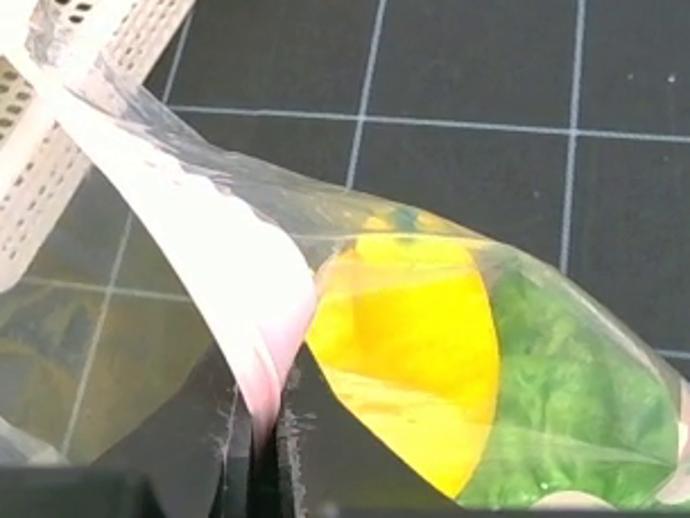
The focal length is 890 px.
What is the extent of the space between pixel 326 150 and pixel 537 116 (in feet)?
0.344

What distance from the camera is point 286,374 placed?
0.118m

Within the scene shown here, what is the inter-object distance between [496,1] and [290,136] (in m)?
0.133

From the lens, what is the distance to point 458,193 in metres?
0.430

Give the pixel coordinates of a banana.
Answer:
(408, 340)

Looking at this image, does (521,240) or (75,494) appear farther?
(521,240)

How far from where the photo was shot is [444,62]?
46.4 cm

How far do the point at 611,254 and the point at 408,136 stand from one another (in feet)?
0.371

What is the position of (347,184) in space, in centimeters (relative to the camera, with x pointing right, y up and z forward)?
(0.0, 3.7, 44.0)

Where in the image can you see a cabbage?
(578, 408)

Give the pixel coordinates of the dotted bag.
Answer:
[3,360]

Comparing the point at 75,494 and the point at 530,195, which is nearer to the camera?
the point at 75,494

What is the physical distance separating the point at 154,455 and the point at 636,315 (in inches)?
13.44

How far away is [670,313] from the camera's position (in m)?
0.395

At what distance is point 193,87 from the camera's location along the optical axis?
1.560 feet

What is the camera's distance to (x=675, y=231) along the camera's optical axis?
411 mm

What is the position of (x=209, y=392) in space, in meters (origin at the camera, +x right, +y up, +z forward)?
(-0.017, -0.017, 0.110)

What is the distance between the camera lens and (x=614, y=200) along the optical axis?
421 mm

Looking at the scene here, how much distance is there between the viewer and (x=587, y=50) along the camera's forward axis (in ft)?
1.499
